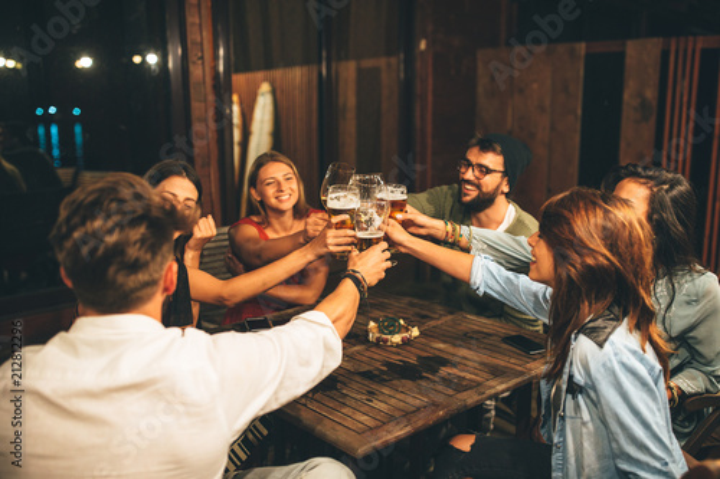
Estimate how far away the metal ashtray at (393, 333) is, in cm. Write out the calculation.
Endpoints: (367, 331), (419, 331)
Actual span ≈ 23.4 cm
Apparent span = 419 - 367 = 52 px
Focal length ≈ 590 px
Depth = focal length * actual span / apparent span = 590 * 23.4 / 52 = 265.5 cm
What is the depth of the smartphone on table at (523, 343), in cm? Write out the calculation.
Endpoints: (505, 336), (541, 353)
Actual span ≈ 17.2 cm
Apparent span = sqrt((541 - 505)^2 + (353 - 336)^2) = 40 px
Depth = focal length * actual span / apparent span = 590 * 17.2 / 40 = 253.7 cm
